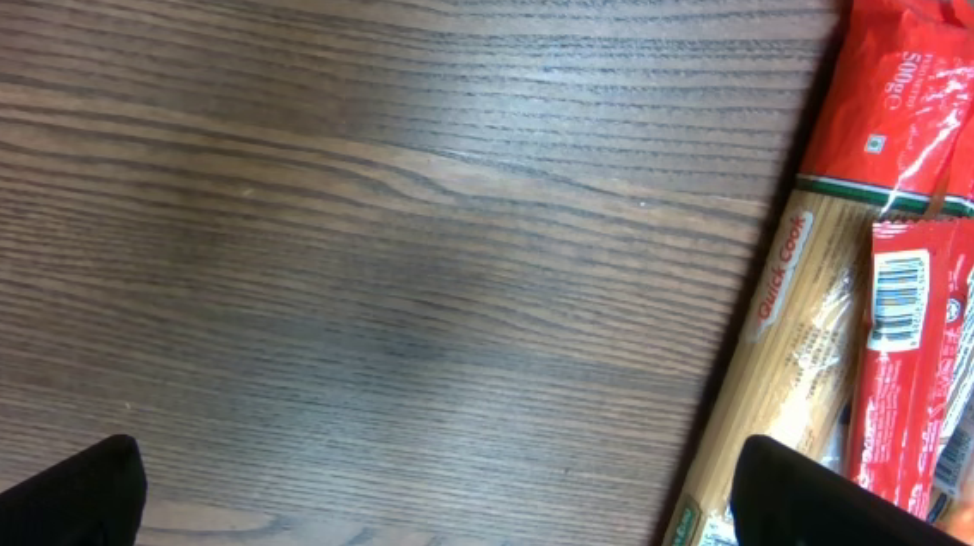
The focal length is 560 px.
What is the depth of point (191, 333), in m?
0.217
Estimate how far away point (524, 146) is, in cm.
20.1
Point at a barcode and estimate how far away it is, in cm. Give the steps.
Position in the image: (899, 292)
Edges: (895, 350), (903, 251)
Span in the image = √((903 − 895)² + (350 − 251)²) = 99 px
Real span ≈ 3.3 cm
Distance from the camera = focal length × real span / span in the image = 560 × 3.3 / 99 = 18.7 cm
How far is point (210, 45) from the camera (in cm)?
18.9
